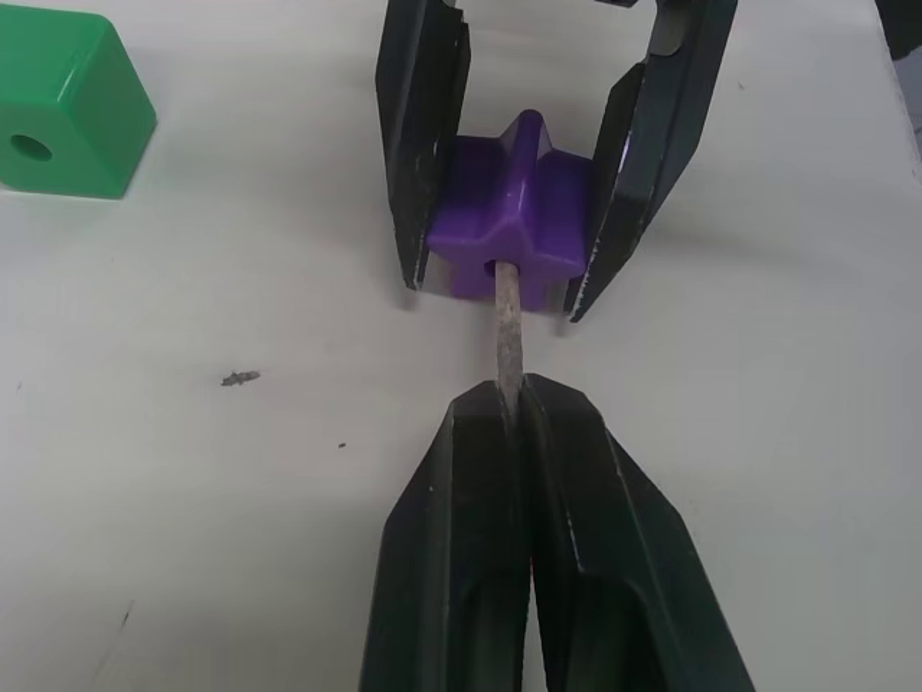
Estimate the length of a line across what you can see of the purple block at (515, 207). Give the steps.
Physical span: about 2.9 cm
Edge pixels: (442, 194), (585, 220)
Span in pixels = sqrt((585 - 442)^2 + (220 - 194)^2) = 145 px
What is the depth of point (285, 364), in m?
0.115
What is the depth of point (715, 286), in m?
0.130
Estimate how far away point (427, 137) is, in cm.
10.5
